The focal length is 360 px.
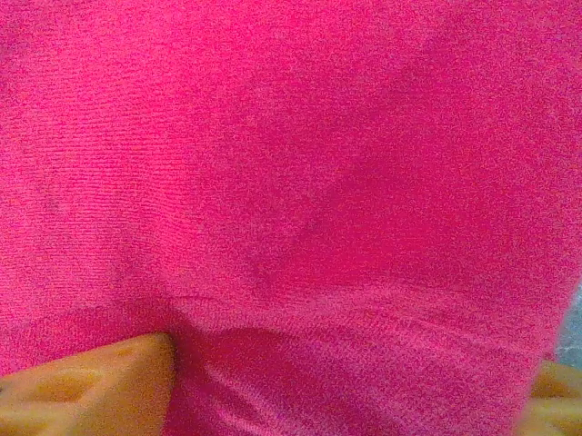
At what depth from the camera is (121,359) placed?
7.4 centimetres

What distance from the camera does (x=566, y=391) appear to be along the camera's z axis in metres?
0.06

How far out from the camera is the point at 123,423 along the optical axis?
0.07 metres

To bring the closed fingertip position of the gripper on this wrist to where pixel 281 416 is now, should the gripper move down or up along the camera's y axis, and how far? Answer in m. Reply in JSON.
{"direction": "down", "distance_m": 0.019}

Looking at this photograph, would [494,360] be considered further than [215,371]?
No

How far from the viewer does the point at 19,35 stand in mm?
84

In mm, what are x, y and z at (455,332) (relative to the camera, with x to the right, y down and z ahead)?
(35, 26, 77)

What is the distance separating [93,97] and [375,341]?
0.09m

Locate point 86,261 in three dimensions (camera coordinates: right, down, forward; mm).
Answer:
(-52, 11, 88)

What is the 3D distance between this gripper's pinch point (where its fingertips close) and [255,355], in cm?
1.1

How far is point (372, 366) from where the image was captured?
0.280 ft

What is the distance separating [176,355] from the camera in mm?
100

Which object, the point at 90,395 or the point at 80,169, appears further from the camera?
the point at 80,169

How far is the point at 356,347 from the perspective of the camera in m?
0.09

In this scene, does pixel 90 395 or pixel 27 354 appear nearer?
pixel 90 395

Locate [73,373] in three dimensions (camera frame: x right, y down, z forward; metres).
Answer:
(-0.044, 0.032, 0.070)

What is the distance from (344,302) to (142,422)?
0.05 meters

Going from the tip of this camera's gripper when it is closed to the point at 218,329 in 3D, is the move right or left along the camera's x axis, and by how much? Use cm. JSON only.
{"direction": "left", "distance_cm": 2.1}

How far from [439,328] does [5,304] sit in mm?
109

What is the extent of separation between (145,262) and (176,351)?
0.090 feet

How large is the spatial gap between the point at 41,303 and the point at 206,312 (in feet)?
0.14

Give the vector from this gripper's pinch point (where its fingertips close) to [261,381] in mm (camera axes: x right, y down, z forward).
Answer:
(-9, 9, 1)

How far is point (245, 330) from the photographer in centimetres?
9.5

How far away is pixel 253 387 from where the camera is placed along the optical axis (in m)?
0.10
